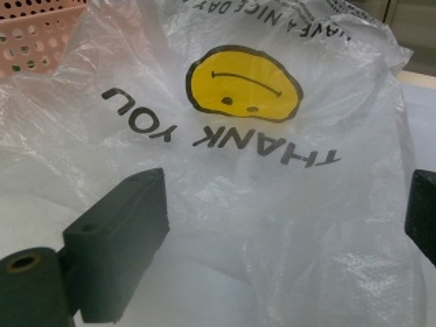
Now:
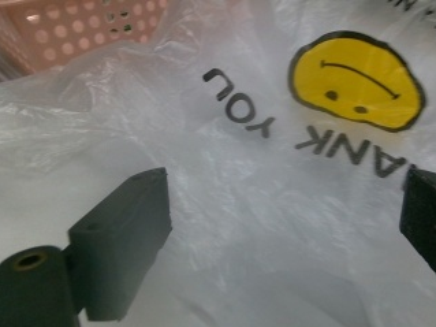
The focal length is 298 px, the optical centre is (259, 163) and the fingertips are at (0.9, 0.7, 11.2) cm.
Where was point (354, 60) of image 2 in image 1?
[239, 69]
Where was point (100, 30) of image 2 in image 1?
out of view
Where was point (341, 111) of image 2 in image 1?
[234, 112]
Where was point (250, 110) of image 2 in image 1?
[154, 121]
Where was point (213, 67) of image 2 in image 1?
[113, 87]
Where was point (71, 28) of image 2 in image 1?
out of view
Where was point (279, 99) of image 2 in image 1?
[182, 110]
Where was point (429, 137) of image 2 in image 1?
[305, 121]
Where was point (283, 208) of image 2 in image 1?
[177, 192]
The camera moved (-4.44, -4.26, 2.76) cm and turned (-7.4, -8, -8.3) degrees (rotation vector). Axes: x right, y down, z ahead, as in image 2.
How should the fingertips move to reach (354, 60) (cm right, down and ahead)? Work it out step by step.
Same point in image 1: (239, 69)
Lens distortion: small
Without the rotation = (239, 69) rotated by (7.4, 8, 8.3) degrees = (298, 25)
Shift in x = 298 - 354 = -56 px
Pixels from centre = 298 - 259 = 39 px
Depth = (focal length × move right - pixels from centre × move ahead) / shift = (298 × (-4.44) - 39 × 2.76) / (-56) = (-1323.12 - 107.64) / (-56) = -1430.76 / (-56) = 25.5 cm
Right of the camera = (x - centre x) × depth / focal length = (354 - 259) × 25.5 / 298 = 8.1 cm
Down from the camera = (y - centre y) × depth / focal length = (60 - 163) × 25.5 / 298 = -8.8 cm
Offset = (right, down, depth) - fingertips = (8.1, -8.8, 25.5) - (0.9, 0.7, 11.2) = (7.2, -9.5, 14.3) cm
If I closed now, would that point be between the fingertips? no
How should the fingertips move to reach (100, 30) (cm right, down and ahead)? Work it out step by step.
Same point in image 1: out of view, so can't triangulate
Depth ≈ 27.1 cm
Right of the camera ≈ -14.6 cm
Down from the camera ≈ -12.2 cm
Offset = (right, down, depth) - fingertips = (-14.6, -12.2, 27.1) - (0.9, 0.7, 11.2) = (-15.5, -12.9, 15.9) cm
If I closed now, would that point be between the fingertips? no
